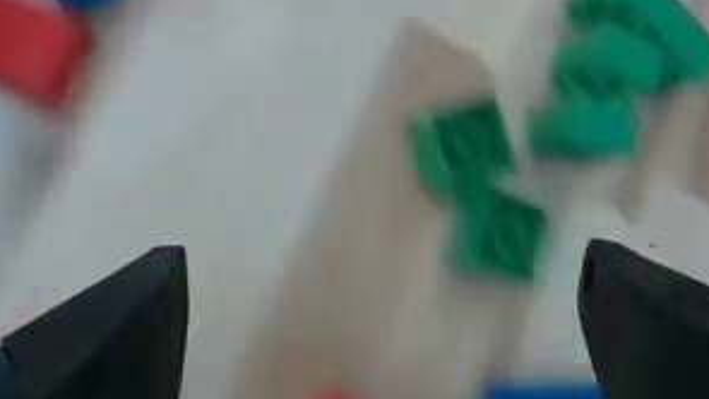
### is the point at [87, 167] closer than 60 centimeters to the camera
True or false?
True

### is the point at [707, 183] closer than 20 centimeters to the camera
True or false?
False

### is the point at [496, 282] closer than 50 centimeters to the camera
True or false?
True

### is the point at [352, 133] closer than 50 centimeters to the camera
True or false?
True

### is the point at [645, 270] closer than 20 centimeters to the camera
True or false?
True

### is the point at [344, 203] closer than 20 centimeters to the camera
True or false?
False

